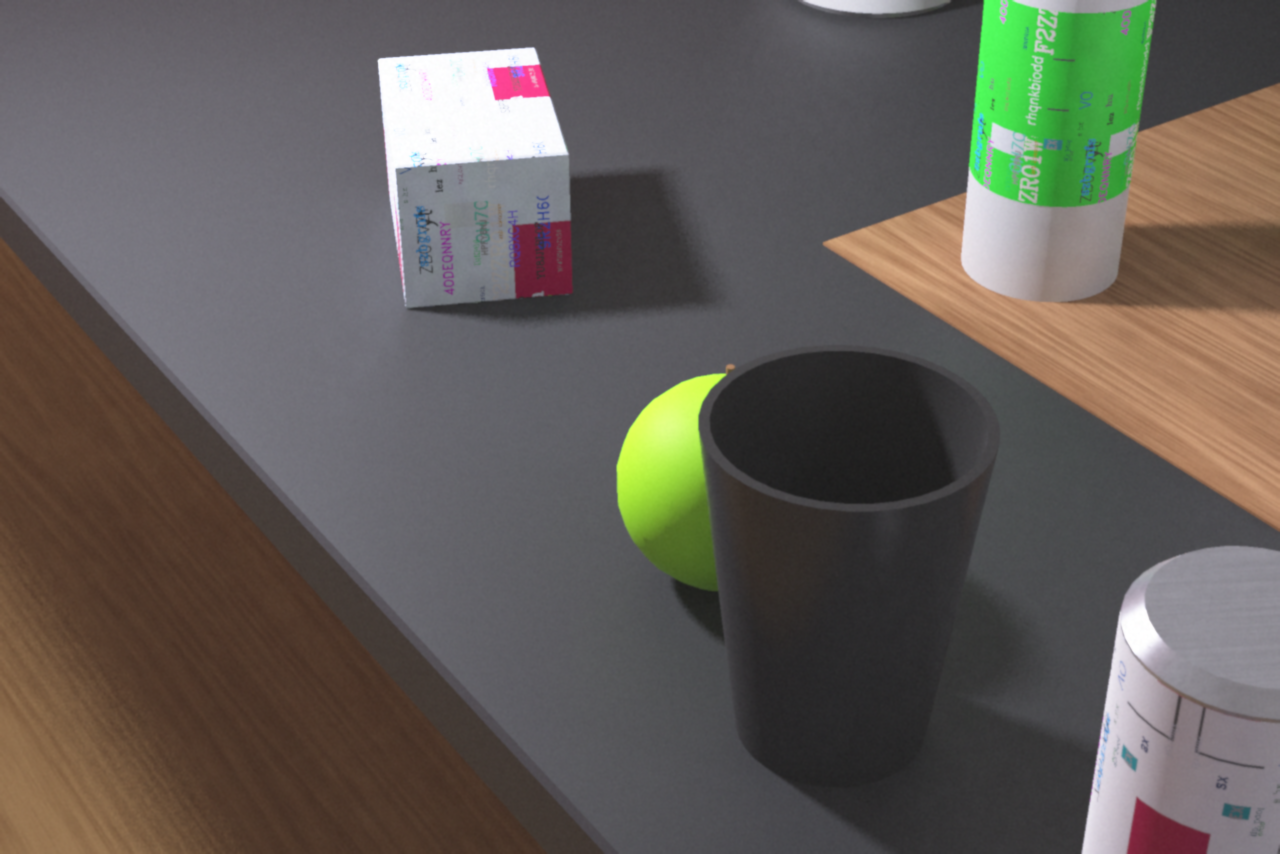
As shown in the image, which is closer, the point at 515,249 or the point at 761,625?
the point at 761,625

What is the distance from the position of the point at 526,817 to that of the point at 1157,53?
556 mm

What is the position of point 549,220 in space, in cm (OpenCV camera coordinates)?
(-3.4, -7.7, 76.2)

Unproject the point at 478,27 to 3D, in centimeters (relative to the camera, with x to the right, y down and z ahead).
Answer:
(-7.9, -19.4, 99.8)

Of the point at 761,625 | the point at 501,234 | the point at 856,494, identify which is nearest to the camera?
the point at 761,625

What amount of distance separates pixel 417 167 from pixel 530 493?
141 millimetres

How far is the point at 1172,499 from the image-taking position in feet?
2.190

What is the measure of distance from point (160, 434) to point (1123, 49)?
4.110 ft

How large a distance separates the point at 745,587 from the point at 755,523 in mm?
25

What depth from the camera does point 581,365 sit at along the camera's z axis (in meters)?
0.738

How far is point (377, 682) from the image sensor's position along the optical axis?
1.534 m

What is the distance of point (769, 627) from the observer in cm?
52.7

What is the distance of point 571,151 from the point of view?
0.884 metres

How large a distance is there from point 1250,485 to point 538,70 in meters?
0.319

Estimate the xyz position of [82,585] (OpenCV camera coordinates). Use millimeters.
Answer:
(-444, 126, 1635)

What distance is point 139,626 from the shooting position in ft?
5.220

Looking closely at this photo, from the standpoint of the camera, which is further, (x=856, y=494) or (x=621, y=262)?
(x=621, y=262)

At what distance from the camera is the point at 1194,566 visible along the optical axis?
418 mm

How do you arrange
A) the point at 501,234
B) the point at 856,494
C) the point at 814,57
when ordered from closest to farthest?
the point at 856,494 < the point at 501,234 < the point at 814,57

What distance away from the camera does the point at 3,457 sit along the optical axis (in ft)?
5.859

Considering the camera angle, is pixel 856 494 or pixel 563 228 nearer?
pixel 856 494

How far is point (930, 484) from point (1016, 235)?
23.0 centimetres

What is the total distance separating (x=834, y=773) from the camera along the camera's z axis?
21.78 inches
